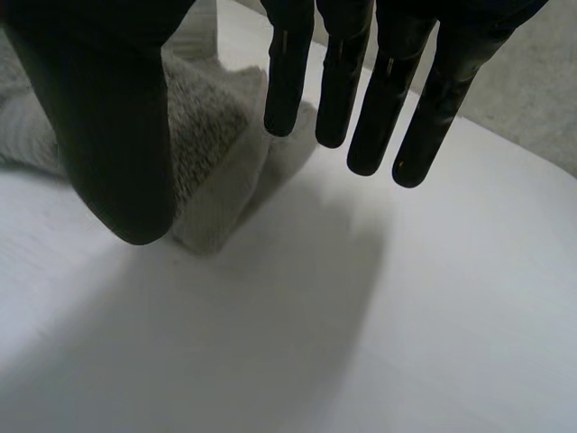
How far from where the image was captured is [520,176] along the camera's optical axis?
48.1cm

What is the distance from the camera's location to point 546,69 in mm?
509

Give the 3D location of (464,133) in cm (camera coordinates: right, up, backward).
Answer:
(26.8, 12.0, -52.8)

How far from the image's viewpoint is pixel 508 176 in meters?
0.470

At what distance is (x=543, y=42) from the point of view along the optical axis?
496 millimetres

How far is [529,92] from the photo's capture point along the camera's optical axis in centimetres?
53.0

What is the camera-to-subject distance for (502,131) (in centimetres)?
56.7

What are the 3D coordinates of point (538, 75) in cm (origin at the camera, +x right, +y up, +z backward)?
(37.2, 20.3, -51.6)

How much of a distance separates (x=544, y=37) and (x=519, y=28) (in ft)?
0.113

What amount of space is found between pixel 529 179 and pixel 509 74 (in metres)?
0.168

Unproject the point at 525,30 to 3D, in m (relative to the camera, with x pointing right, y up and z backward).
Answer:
(0.339, 0.259, -0.497)

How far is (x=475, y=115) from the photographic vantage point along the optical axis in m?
0.569

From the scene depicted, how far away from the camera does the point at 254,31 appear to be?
20.37 inches

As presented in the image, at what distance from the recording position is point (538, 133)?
0.551m
